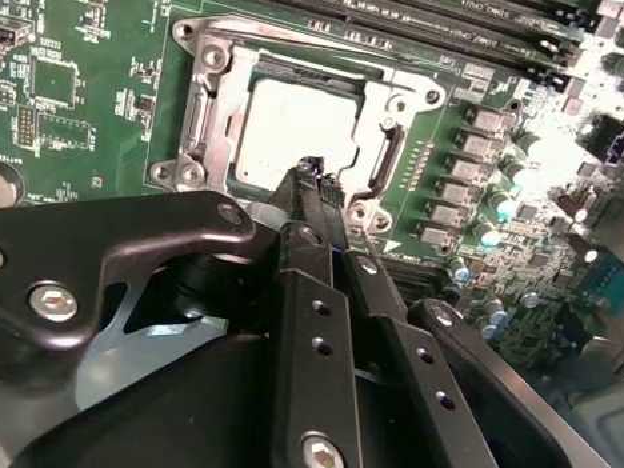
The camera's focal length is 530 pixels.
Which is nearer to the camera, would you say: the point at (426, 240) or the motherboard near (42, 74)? Closer: the motherboard near (42, 74)
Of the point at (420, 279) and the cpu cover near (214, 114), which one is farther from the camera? The point at (420, 279) is the more distant one.
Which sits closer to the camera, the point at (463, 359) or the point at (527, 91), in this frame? It looks like the point at (463, 359) is nearer.
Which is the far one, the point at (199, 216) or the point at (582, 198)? My answer is the point at (582, 198).
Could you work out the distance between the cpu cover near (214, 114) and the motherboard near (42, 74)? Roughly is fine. Straight line: 7 centimeters.
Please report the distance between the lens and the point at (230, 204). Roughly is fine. It's roughly 12 centimeters from the lens.
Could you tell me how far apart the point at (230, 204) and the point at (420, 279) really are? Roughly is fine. ~15 centimeters
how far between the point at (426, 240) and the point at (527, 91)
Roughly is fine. That's roughly 7 centimeters.
